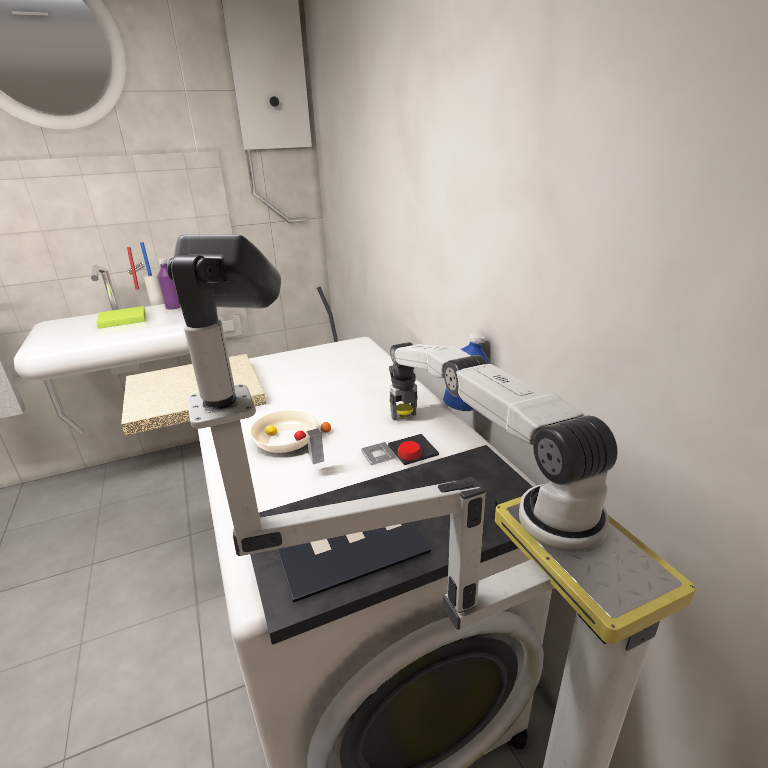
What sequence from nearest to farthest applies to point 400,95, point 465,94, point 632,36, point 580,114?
point 632,36, point 580,114, point 465,94, point 400,95

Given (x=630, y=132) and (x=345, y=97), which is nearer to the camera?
(x=630, y=132)

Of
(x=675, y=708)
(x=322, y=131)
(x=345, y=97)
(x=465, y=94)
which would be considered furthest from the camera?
(x=322, y=131)

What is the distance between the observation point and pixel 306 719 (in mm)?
974

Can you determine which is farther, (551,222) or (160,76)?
(160,76)

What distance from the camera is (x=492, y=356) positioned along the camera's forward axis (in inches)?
55.34

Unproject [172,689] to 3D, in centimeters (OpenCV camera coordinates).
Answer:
(-69.3, 100.2, 159.0)

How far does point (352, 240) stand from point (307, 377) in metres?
0.916

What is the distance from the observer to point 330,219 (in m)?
2.538

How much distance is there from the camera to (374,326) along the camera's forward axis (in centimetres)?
226.5

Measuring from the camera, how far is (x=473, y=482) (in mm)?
601

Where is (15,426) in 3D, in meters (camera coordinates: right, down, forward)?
(-1.878, 0.217, 2.471)

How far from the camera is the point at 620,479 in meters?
1.048

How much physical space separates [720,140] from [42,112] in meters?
2.442

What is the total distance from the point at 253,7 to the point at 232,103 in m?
0.395

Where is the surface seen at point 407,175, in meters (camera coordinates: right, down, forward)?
(0.080, -0.710, 1.651)

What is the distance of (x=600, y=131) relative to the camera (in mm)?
910

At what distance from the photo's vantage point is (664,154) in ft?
2.643

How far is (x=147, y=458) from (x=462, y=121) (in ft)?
7.926

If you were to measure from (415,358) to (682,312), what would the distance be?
0.548 metres

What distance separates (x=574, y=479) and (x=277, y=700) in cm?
69.6

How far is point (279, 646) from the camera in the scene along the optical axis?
856 millimetres

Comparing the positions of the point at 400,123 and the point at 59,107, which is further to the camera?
the point at 59,107
